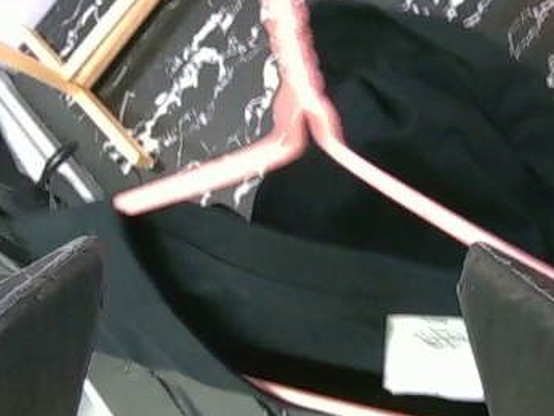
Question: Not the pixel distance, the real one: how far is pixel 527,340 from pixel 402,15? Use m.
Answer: 0.439 meters

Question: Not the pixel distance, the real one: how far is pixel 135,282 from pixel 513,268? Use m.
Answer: 0.138 meters

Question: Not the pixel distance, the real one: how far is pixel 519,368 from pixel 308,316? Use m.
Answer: 0.106 meters

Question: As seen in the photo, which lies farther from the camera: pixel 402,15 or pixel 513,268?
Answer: pixel 402,15

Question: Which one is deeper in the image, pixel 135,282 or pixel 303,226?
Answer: pixel 303,226

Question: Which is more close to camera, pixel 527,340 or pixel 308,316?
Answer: pixel 527,340

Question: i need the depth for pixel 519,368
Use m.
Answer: 0.113 meters

